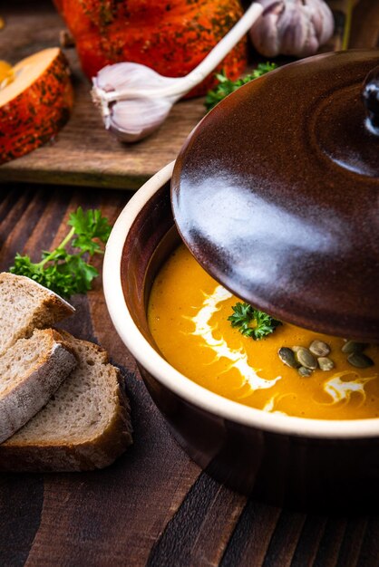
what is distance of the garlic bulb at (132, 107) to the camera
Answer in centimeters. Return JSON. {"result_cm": 68}
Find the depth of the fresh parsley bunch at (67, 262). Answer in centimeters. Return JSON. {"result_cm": 63}
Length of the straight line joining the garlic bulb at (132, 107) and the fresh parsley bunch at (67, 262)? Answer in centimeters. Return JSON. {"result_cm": 12}
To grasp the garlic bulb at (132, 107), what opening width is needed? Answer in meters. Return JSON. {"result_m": 0.05}
